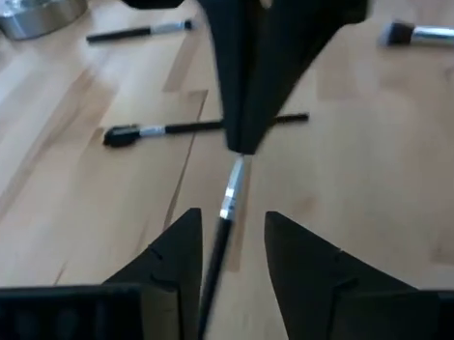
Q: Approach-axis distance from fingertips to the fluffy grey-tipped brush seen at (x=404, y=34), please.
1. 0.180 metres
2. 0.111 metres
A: 1
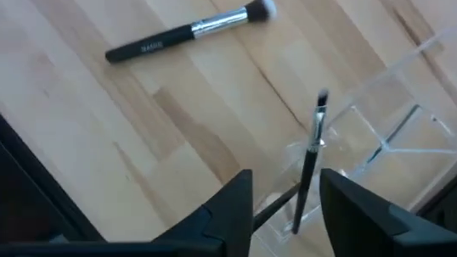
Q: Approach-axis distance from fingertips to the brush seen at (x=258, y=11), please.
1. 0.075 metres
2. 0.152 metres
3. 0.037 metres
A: 2
